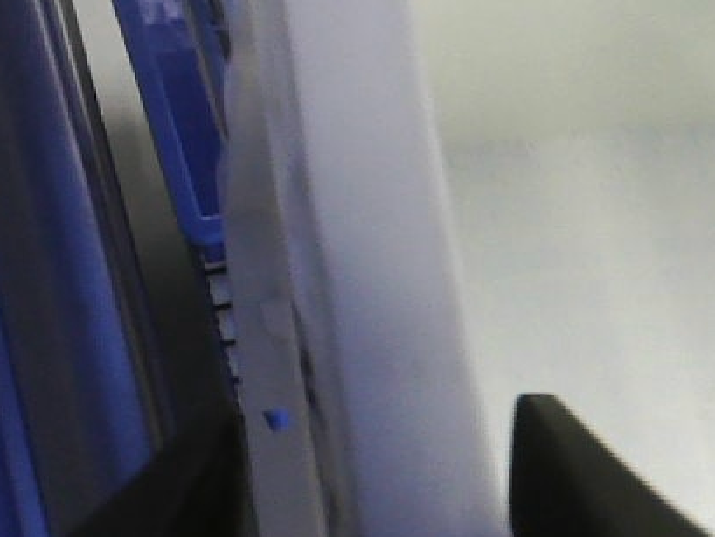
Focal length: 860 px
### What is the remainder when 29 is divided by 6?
The remainder is 5.

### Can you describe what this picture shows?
A blurry close-up shows a long pale grey object between two dark gripper fingers, with blue parts on the left and a plain pale surface on the right.

### Depth estimate for the spot at column 659, row 425, please. Measure in metres. Digits only.
0.314

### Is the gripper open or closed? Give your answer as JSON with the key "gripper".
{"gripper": "open"}

### Depth check: which is nearer the camera, the spot at column 637, row 371 or the spot at column 367, row 210?
spot at column 367, row 210

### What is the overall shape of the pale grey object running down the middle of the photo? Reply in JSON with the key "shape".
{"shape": "long and narrow"}

